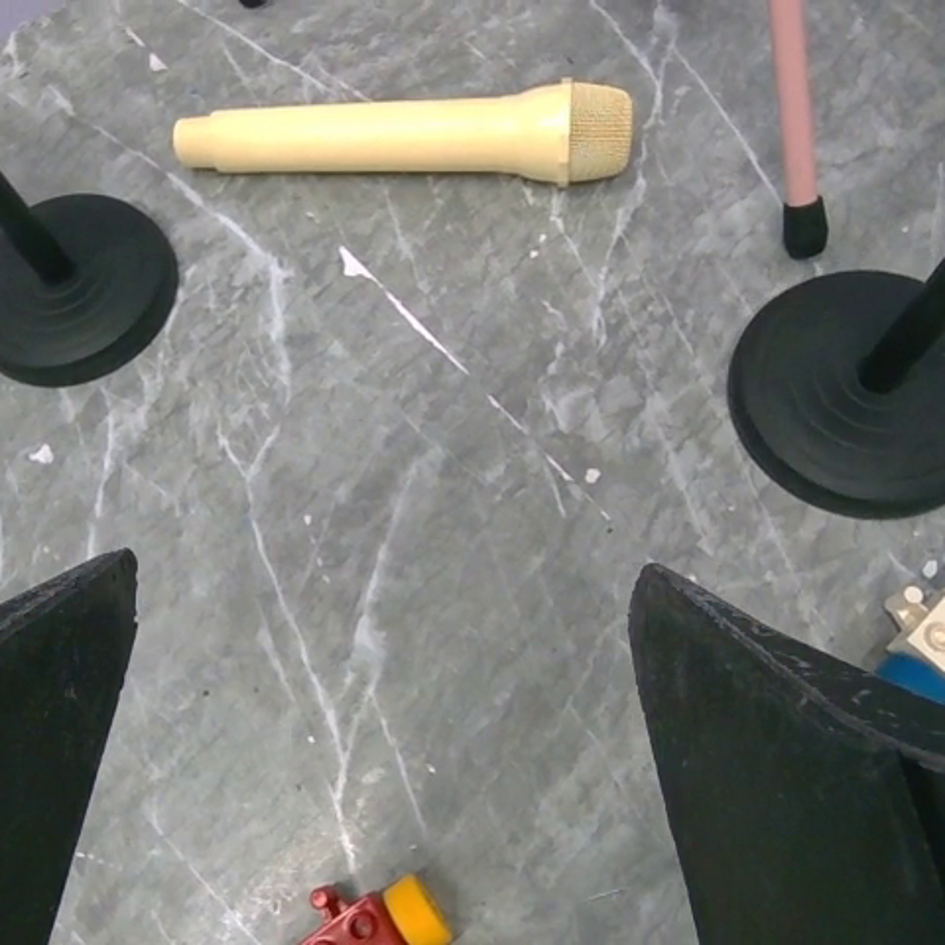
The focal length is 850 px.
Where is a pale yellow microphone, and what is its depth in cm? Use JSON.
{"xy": [548, 132], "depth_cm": 40.1}
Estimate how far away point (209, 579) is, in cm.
37.6
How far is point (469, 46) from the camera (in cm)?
48.2
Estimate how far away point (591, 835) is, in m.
0.323
